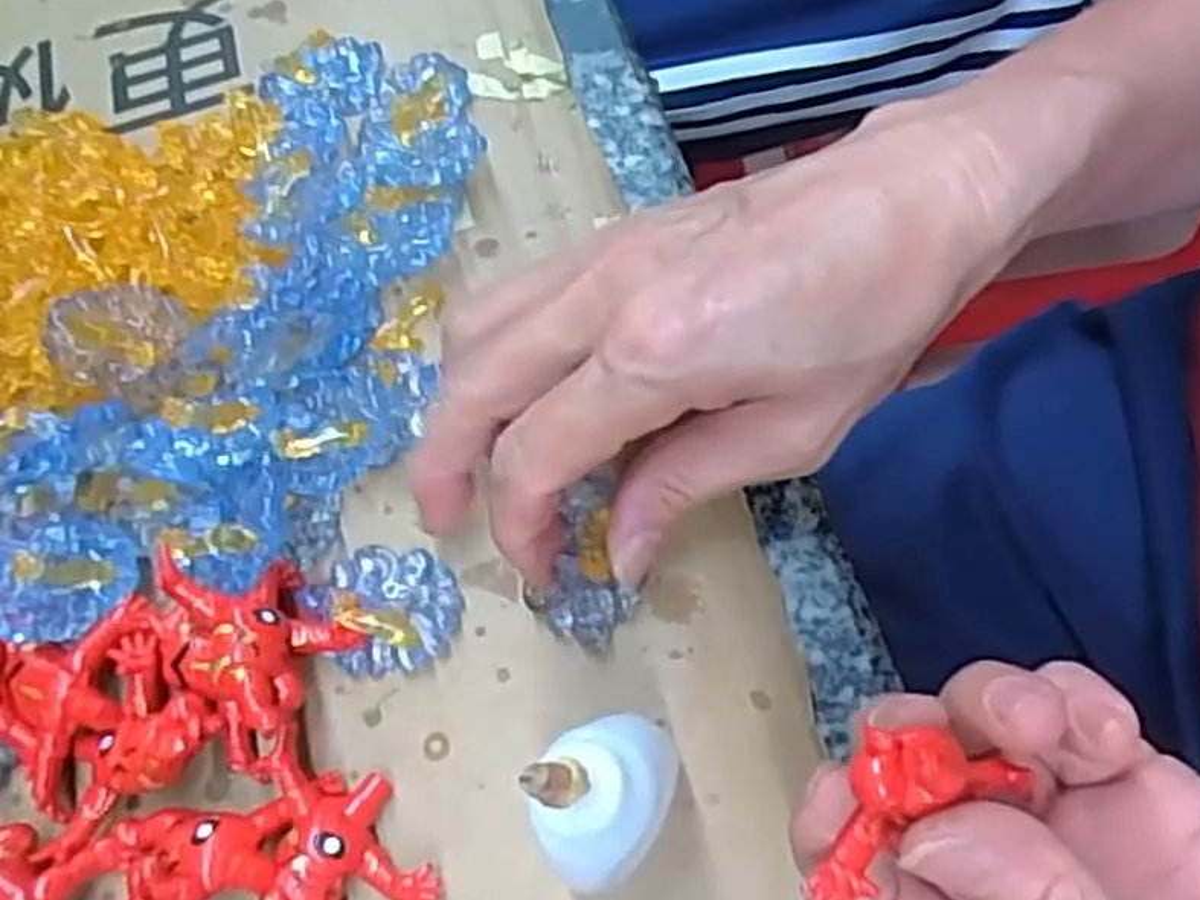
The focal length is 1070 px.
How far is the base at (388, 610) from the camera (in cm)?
26.3
